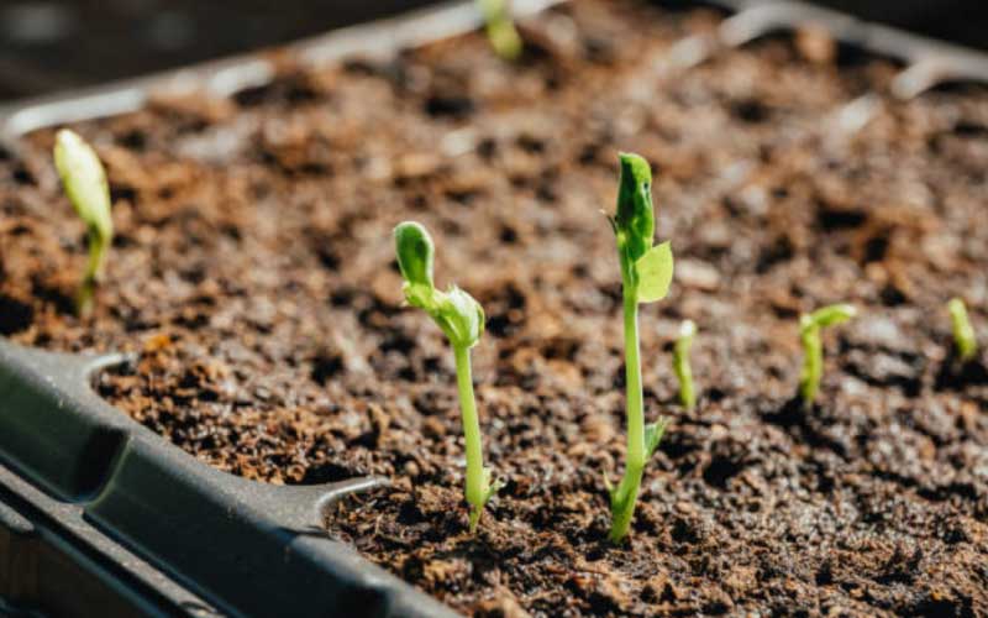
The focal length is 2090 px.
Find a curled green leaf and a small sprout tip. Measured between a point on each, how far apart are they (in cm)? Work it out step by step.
Curled green leaf: pixel (634, 208), depth ≈ 28.3 cm
Small sprout tip: pixel (818, 346), depth ≈ 34.5 cm
Gap in the image plane ≈ 4.0 cm
Depth gap = 34.5 - 28.3 = 6.2 cm
Straight-line distance = √(gap in the image plane² + depth gap²) = √(4.0² + 6.2²) = 7.4 cm
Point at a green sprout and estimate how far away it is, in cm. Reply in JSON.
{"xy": [637, 291], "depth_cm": 29.1}
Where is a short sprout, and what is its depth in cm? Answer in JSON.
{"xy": [461, 340], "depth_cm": 29.1}
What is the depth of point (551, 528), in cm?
30.9
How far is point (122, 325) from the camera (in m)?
0.364
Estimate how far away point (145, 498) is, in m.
0.304
